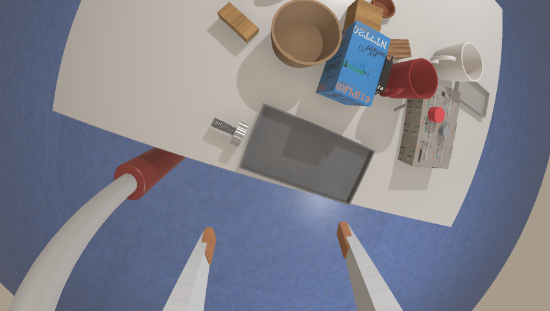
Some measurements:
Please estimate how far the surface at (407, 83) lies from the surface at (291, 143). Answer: about 26.5 cm
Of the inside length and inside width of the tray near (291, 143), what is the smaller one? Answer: about 13.2 cm
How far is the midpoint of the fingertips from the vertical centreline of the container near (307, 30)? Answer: about 22.1 cm
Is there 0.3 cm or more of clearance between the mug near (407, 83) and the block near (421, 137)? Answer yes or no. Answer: yes
